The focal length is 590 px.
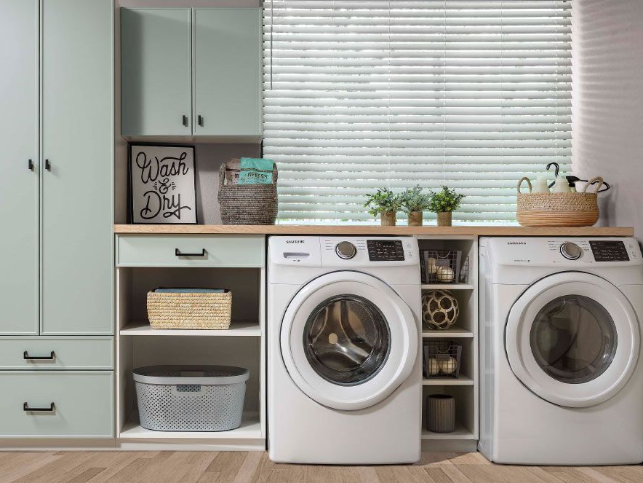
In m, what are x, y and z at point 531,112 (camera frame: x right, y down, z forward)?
(1.07, -0.65, 3.03)

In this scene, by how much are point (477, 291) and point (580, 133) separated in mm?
1106

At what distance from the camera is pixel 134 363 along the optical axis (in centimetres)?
280

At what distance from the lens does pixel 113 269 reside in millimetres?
2412

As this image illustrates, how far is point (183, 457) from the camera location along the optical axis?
238cm

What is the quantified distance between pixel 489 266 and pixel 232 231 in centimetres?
104

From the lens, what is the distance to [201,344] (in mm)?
2841

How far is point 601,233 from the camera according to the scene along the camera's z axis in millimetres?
2423

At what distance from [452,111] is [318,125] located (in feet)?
2.25

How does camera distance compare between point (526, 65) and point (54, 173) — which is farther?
point (526, 65)

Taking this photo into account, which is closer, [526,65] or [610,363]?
[610,363]

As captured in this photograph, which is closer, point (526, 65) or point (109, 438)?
point (109, 438)

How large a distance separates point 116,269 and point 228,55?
3.42 feet

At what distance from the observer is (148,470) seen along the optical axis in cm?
221

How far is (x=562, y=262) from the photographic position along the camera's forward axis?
2.33 metres

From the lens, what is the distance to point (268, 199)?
8.39 feet

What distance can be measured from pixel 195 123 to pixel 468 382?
5.24ft

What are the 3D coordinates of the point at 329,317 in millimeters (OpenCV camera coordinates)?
(32, 297, 2305)

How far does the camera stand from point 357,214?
3001 millimetres

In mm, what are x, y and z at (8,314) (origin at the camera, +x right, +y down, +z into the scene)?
(-1267, 294, 2380)

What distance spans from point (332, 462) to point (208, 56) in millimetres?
1767
